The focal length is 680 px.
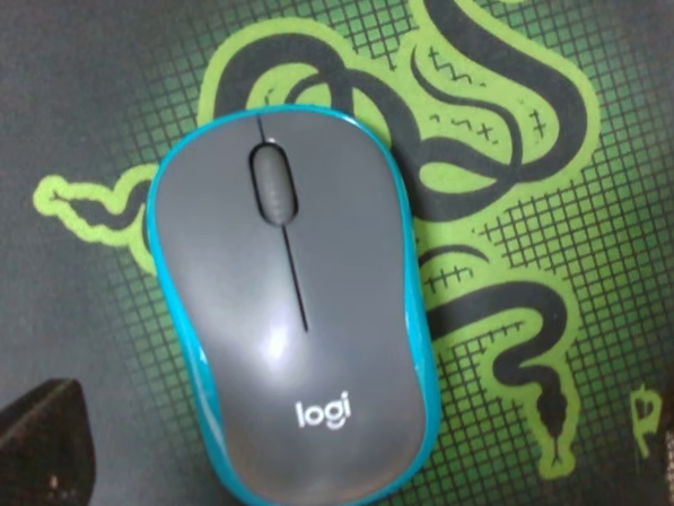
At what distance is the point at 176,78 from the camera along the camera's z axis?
173 mm

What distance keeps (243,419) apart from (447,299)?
2.46 inches

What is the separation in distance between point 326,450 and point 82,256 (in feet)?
0.256

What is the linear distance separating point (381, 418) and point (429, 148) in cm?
7.0

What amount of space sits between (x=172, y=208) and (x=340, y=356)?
0.163 feet

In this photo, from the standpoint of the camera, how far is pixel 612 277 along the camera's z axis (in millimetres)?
184

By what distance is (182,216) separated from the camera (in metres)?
0.153

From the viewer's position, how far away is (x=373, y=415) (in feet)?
0.497

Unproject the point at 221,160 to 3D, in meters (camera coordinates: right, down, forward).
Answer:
(-0.026, -0.021, 0.154)

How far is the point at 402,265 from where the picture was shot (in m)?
0.154

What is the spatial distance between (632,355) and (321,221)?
0.096 metres

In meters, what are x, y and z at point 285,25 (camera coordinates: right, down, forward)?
(-0.013, -0.058, 0.174)

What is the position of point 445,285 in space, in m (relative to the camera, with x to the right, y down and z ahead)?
(0.029, 0.008, 0.181)

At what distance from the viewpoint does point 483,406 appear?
184mm

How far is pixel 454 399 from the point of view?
0.183m

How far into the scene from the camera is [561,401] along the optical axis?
0.609 ft

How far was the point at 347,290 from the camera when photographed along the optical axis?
0.152 m
